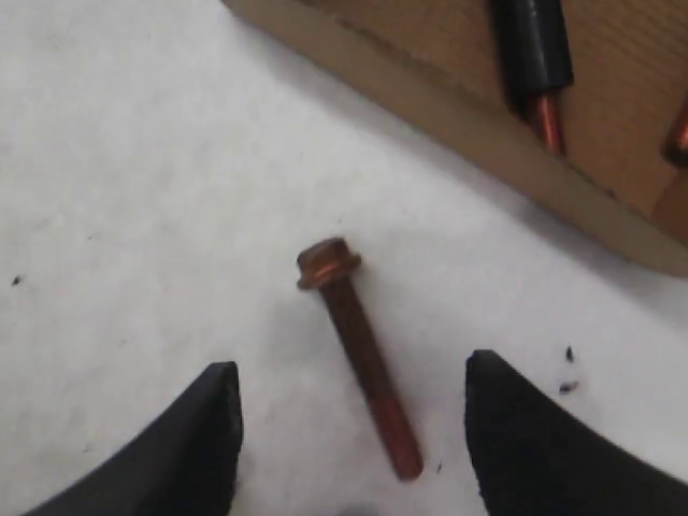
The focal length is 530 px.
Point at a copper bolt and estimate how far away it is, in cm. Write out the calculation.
Pixel: (359, 355)
Edge pixels: (319, 242), (386, 453)
Apparent span = √((386 - 319)² + (453 - 242)²) = 221 px
True span ≈ 7.2 cm
Depth = focal length · true span / apparent span = 530 · 7.2 / 221 = 17.3 cm
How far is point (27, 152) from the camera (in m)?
0.16
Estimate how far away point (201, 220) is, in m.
0.16
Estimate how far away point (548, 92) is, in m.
0.16
